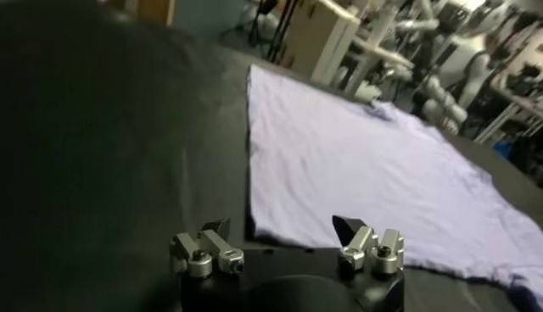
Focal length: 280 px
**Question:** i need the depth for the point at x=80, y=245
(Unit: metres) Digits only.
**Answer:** 0.207

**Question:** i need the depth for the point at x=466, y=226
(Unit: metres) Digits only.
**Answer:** 0.419

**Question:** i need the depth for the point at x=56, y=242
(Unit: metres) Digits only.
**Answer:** 0.203

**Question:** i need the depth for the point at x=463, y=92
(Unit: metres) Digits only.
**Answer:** 1.805

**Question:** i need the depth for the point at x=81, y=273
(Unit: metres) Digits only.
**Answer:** 0.193

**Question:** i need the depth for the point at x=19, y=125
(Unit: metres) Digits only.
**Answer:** 0.274

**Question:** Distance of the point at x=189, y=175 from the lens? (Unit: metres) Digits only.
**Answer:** 0.303

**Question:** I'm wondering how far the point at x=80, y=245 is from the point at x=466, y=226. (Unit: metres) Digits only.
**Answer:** 0.489

